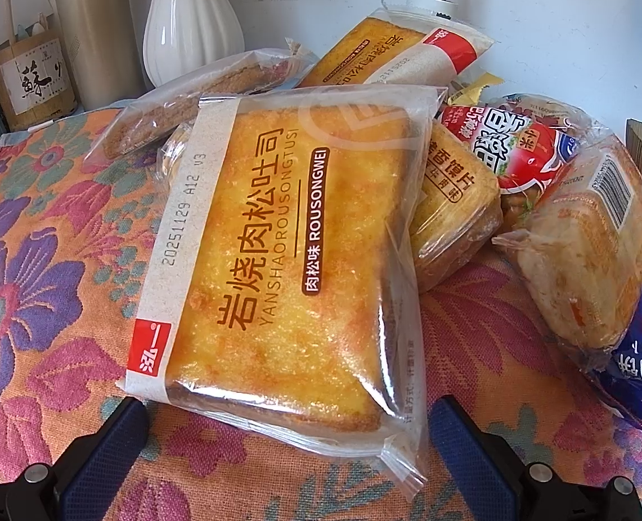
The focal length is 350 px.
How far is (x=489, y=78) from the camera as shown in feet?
0.63

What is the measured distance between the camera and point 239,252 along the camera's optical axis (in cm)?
9.9

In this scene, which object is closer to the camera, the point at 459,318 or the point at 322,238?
the point at 322,238

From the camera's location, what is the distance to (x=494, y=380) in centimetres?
11.4

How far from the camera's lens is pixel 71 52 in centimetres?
21.8

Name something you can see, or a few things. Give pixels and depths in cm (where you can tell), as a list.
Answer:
- wooden cup (32, 80): 23.8 cm
- white vase (192, 13): 21.6 cm
- large yellow toast pack (293, 260): 9.4 cm
- beige flask (91, 24)

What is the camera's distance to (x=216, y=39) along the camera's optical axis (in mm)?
238

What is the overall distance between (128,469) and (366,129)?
0.423 feet

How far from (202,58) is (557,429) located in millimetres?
331

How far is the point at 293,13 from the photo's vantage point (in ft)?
0.97

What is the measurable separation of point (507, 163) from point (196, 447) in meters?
0.16

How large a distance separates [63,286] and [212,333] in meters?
0.10

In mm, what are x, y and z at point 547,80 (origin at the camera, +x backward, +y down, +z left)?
(-317, -230, -280)

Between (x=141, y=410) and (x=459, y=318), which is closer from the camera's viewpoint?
(x=141, y=410)

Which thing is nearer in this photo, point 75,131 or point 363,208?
point 363,208

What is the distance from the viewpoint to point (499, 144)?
13.4 centimetres

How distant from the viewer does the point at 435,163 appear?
0.11 m

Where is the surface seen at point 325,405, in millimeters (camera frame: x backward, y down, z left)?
(-77, 34, -1)
